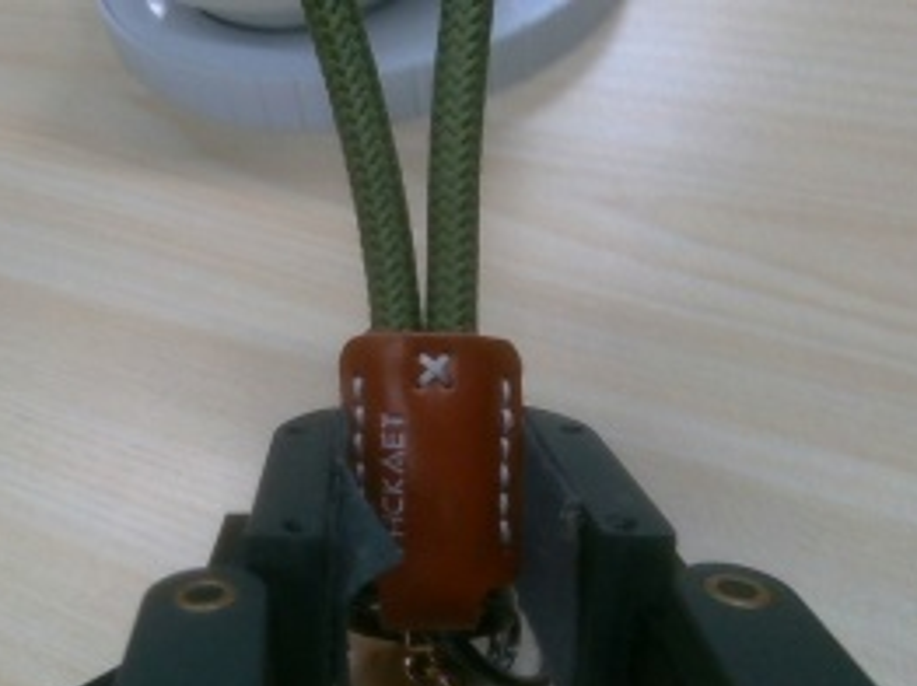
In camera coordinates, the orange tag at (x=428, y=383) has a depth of 0.080 m.
